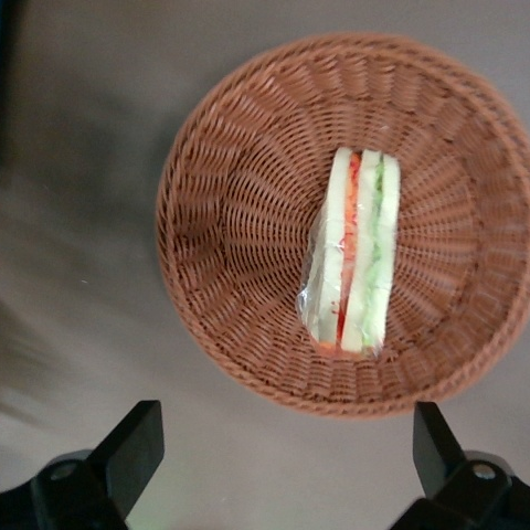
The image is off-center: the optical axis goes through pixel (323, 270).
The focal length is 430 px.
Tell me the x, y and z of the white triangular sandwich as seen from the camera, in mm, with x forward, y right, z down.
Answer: (285, 18, -13)
